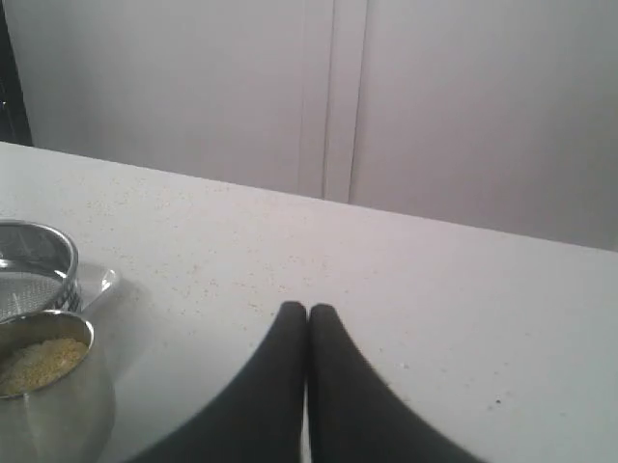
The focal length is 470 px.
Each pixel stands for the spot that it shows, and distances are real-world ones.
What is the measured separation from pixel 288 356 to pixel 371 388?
0.056ft

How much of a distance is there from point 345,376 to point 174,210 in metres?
0.513

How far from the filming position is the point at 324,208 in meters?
0.586

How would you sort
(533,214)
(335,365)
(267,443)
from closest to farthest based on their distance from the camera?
(267,443), (335,365), (533,214)

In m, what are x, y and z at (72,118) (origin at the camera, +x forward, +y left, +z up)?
(1.221, 0.597, 0.238)

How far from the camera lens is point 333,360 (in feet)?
0.288

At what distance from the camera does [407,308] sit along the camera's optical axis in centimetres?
41.5

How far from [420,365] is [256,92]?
0.814 m

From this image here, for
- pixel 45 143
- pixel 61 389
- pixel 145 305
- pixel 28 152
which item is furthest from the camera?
pixel 45 143

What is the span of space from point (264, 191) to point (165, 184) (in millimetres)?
132

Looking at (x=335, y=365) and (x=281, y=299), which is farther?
(x=281, y=299)

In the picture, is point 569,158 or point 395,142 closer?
point 569,158

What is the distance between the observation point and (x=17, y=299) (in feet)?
1.290

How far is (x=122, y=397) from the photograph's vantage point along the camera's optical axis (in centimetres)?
31.6

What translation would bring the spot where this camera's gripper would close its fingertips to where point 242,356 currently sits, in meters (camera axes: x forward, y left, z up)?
(0.234, 0.047, -0.076)

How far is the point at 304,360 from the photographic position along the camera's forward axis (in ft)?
0.300

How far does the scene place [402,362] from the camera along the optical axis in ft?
1.165

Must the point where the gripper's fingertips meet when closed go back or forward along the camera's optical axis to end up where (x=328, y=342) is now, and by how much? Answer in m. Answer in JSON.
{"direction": "back", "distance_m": 0.026}

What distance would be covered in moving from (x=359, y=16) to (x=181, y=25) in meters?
0.391

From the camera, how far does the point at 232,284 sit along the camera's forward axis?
437 mm

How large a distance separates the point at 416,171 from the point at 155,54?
63.5cm

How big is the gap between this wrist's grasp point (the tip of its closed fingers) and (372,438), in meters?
0.057

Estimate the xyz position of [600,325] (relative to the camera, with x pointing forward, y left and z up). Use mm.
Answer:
(402, -244, -95)

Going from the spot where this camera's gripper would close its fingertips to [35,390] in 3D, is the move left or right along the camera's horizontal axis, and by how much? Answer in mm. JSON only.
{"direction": "left", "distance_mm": 125}

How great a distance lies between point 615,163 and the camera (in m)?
0.868

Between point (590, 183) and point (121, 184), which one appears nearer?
point (121, 184)

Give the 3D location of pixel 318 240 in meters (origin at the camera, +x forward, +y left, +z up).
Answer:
(0.516, -0.012, -0.031)
